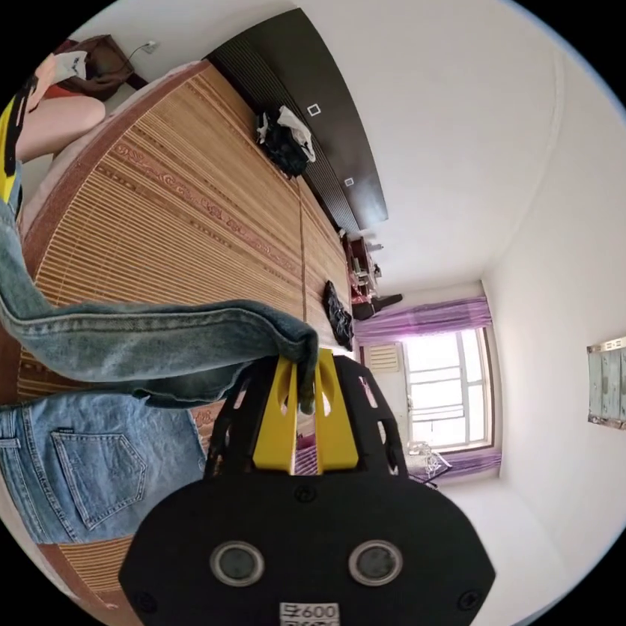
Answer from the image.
The surface at <391, 311> is how far from the camera? (in meters)
Roughly 5.51 m.
Which is closer: the surface at <380, 140>, the surface at <480, 350>?
The surface at <380, 140>.
From the surface at <216, 260>, how far is the surface at <380, 140>? (in meters)
Roughly 2.08 m.
Could you estimate how far the surface at <340, 205> is from the camera? (in meters)
Roughly 2.55 m.
I want the one farther from the camera, the surface at <462, 478> or the surface at <367, 183>.
The surface at <462, 478>.
What's the spatial distance between the surface at <367, 183> and the surface at <462, 478>? (in meters)
Roughly 5.94 m.
Check whether the distance from the camera to the surface at <216, 260> is below 0.35 m.
No.
How far is the surface at <340, 205> located from the surface at <391, 311>? (in meters)
Roughly 3.71 m.
